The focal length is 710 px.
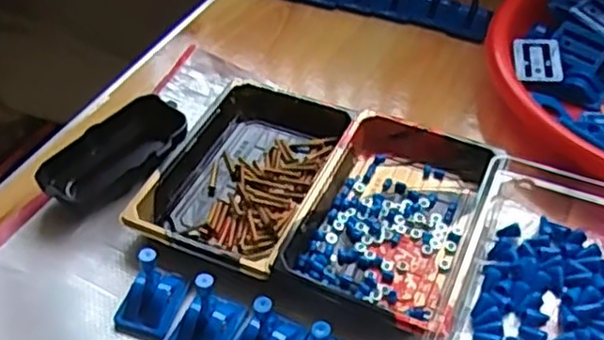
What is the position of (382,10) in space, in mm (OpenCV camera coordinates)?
(75, -148, 660)

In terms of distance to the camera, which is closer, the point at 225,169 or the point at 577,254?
the point at 577,254

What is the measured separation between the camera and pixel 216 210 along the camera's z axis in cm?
48.7

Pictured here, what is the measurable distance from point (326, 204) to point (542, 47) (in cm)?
23.9

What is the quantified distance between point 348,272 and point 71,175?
209mm

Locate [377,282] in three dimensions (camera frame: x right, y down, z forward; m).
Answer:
(0.046, 0.069, 0.443)

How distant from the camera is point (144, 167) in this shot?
1.634 ft

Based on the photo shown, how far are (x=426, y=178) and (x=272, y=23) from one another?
0.788 ft

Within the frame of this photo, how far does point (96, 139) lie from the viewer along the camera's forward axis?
51.8 cm

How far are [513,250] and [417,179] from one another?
86mm

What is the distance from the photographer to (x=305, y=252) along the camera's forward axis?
453mm

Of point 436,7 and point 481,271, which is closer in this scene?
point 481,271

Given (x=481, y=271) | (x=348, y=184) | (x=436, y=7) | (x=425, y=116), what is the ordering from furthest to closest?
(x=436, y=7) → (x=425, y=116) → (x=348, y=184) → (x=481, y=271)

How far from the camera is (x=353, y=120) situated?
51.8 centimetres

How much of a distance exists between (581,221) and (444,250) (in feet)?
0.332

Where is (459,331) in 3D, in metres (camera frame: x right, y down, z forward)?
(0.092, 0.094, 0.421)

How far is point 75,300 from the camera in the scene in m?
0.440

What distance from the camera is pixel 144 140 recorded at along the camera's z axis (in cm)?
51.9

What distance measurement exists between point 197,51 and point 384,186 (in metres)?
0.213

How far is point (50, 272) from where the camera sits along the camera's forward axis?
1.496 ft

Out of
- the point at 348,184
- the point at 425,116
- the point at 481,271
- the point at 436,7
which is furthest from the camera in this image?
the point at 436,7

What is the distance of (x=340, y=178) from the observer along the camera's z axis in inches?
19.63

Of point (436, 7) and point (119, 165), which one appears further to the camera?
point (436, 7)
